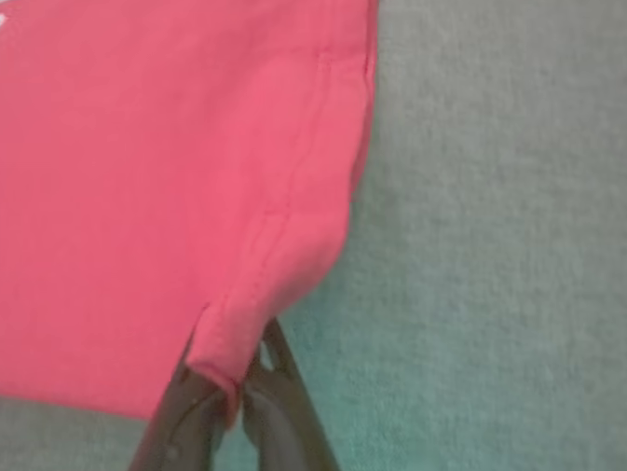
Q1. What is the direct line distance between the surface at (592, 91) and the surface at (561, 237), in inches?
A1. 2.4 inches

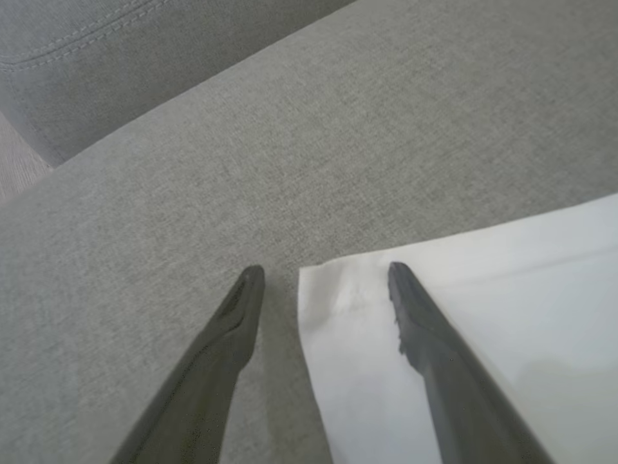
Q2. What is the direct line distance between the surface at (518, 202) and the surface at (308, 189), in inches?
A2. 2.8 inches

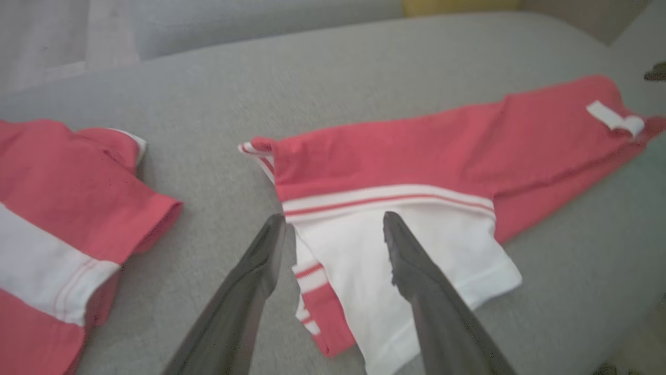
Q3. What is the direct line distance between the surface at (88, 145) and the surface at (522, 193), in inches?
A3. 13.2 inches

